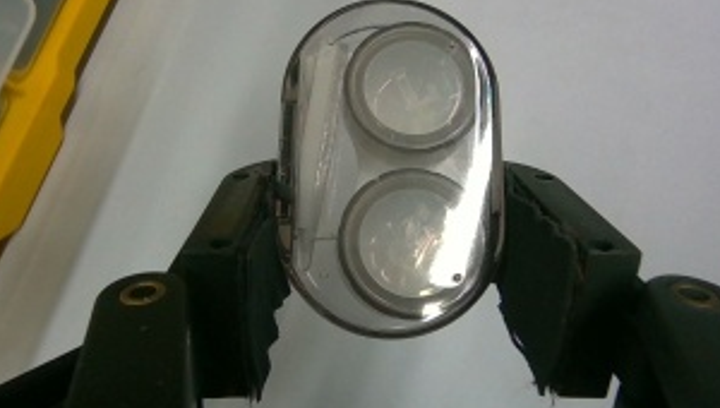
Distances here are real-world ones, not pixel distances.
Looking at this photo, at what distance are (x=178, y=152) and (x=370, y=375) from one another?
13.1 centimetres

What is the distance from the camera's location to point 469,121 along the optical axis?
0.09 metres

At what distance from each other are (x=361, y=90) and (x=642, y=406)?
0.06m

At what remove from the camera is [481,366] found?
0.655 ft

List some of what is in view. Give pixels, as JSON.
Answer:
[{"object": "clear oval plastic case", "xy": [387, 164]}]

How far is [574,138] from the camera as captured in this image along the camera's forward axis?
0.22m

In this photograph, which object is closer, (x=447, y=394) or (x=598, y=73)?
(x=447, y=394)

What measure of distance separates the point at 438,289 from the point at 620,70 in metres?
0.18

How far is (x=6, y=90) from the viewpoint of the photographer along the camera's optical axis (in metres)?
0.22

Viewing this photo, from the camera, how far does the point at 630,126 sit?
21.8 cm

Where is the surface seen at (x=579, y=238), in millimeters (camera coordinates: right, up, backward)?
(31, -5, -76)

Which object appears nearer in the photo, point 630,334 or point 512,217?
point 630,334

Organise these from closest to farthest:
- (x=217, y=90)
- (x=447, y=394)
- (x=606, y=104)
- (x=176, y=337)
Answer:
(x=176, y=337) → (x=447, y=394) → (x=606, y=104) → (x=217, y=90)

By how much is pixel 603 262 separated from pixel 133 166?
0.717 feet

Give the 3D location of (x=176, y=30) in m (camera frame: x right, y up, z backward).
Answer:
(-0.094, 0.089, -0.257)

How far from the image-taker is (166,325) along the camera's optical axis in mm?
64

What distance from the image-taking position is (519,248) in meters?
0.09

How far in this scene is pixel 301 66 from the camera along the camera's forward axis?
0.09 m
